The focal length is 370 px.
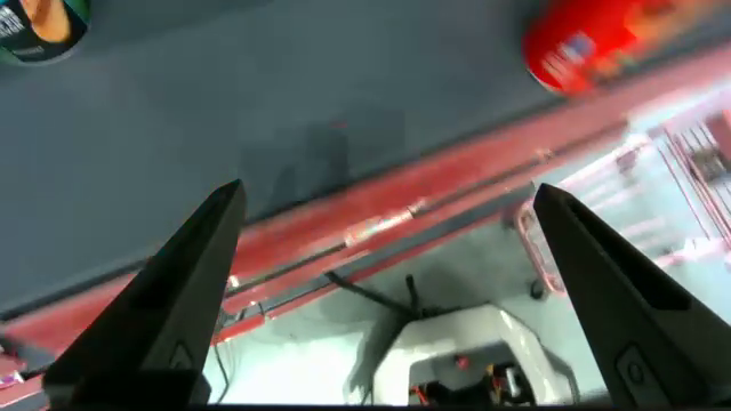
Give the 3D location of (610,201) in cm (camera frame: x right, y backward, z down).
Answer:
(82.1, -122.8, -4.9)

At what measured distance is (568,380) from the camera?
1.005m

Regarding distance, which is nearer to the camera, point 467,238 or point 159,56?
point 159,56

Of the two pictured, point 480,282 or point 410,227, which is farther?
point 480,282

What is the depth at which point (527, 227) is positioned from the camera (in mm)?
1107

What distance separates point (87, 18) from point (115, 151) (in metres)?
0.092

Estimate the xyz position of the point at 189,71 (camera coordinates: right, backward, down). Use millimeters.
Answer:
(-112, -235, -92)

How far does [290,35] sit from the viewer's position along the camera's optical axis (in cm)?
24.6

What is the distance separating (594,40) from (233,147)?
22.4cm

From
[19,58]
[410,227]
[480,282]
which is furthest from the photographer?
[480,282]

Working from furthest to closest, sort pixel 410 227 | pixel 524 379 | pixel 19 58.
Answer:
pixel 524 379 > pixel 410 227 > pixel 19 58

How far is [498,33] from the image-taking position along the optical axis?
0.260 m

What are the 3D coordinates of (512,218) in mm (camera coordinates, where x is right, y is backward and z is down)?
(480, -1205, 10)

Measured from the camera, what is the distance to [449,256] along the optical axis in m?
1.173

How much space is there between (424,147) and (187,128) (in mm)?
147

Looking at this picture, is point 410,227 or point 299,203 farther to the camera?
point 410,227

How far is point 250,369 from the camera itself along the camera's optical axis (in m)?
1.053

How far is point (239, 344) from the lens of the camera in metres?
1.051

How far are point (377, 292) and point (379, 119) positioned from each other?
3.055 ft

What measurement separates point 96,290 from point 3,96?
13.4 cm

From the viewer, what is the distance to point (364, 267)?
1.043 metres

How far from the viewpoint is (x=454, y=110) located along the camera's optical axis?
0.243 meters

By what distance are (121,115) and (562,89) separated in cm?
28.8
